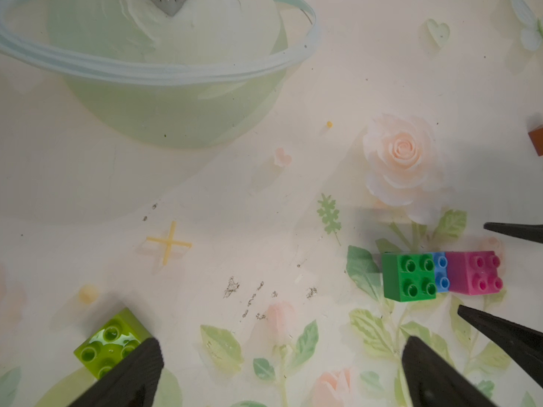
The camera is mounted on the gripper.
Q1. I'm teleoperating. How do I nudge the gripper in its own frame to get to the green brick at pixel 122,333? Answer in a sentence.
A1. Measured from the fingertips in the gripper's own frame, the green brick at pixel 122,333 lies 0.108 m to the left, 0.056 m down and 0.052 m forward.

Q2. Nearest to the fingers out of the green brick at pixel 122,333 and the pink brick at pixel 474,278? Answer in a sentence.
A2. Between the green brick at pixel 122,333 and the pink brick at pixel 474,278, the closer to the fingers is the green brick.

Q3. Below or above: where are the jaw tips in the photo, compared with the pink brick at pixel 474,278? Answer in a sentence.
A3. In the photo, the jaw tips are below the pink brick at pixel 474,278.

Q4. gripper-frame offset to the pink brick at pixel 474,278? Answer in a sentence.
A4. The hand-frame displacement from the fingertips to the pink brick at pixel 474,278 is 0.159 m to the right, 0.053 m down and 0.100 m forward.

